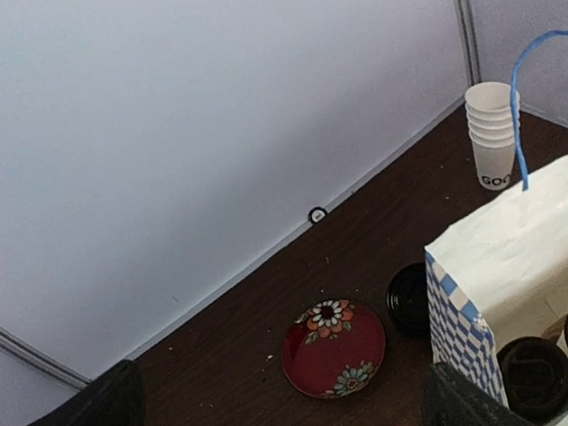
Which way should the end effector shift to line up with the black lid at (406, 299), left or right?
1: left
2: right
2
Find the distance between the red plate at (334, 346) and the camera.
1: 23.9 centimetres
2: 47.2 centimetres
3: 12.1 centimetres
2
remaining fingertip advance to the black lid at (406, 299)?
1: 16.3 centimetres
2: 27.1 centimetres
3: 9.8 centimetres
2
For alignment with the red plate, would you move the gripper left or right?
1: right
2: left
1
